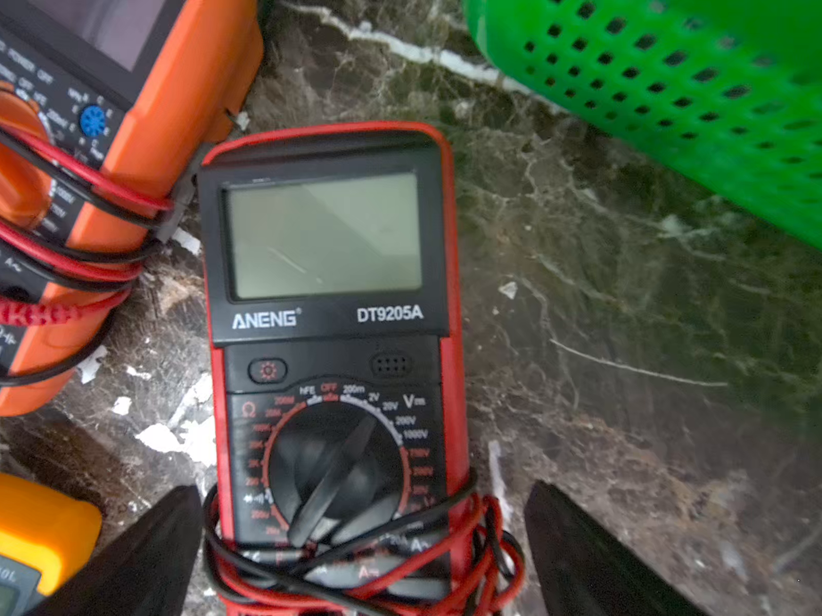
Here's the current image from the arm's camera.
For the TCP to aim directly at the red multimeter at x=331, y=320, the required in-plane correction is one centimetre left and three centimetres up.
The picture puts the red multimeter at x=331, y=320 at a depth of eleven centimetres.
